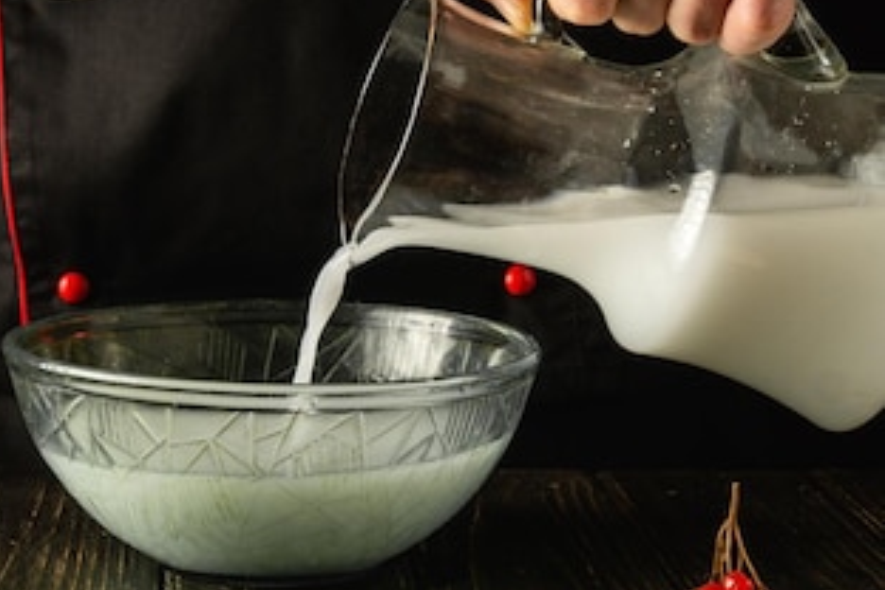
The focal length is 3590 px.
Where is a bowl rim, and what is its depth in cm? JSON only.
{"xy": [270, 390], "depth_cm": 119.3}
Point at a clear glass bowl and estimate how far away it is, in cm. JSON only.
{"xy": [265, 432], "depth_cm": 120.6}
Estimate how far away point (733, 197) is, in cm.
121.6
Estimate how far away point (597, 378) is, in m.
1.482
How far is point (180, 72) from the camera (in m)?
1.463
